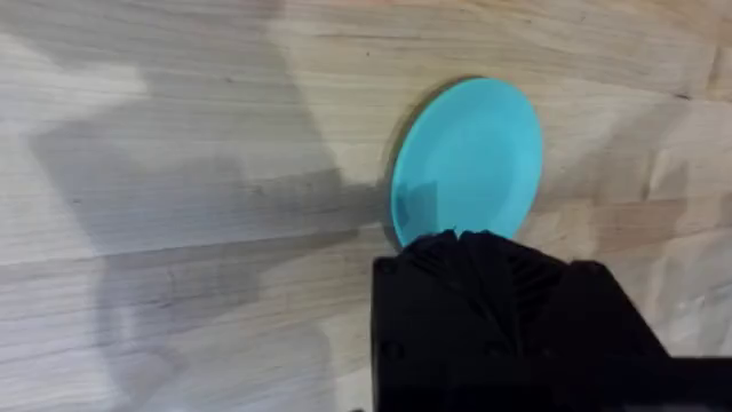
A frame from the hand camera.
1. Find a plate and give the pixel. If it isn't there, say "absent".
(x=469, y=155)
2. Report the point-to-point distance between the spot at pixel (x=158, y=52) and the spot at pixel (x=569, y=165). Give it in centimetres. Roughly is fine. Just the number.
27
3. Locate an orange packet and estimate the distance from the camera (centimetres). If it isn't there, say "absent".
absent
